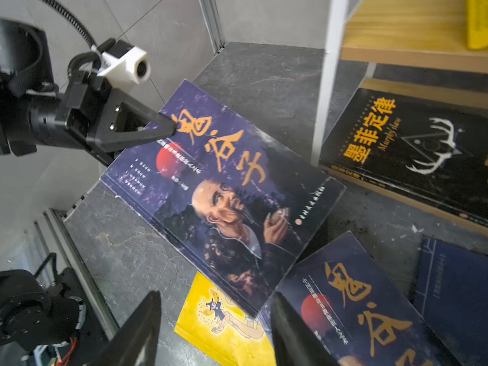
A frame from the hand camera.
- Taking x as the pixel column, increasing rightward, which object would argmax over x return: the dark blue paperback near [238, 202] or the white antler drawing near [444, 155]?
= the white antler drawing
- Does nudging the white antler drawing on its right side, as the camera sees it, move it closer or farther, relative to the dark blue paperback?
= closer
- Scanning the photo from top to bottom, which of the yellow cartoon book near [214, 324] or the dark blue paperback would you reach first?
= the dark blue paperback
